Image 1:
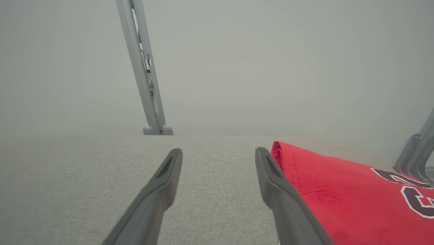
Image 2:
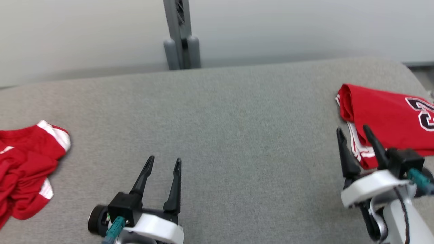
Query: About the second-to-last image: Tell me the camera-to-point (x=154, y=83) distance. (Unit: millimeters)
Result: roughly 651 millimeters
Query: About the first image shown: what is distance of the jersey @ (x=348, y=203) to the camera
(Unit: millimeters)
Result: roughly 191 millimeters
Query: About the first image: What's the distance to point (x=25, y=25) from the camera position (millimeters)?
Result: roughly 582 millimeters
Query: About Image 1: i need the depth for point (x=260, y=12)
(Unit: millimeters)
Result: roughly 530 millimeters
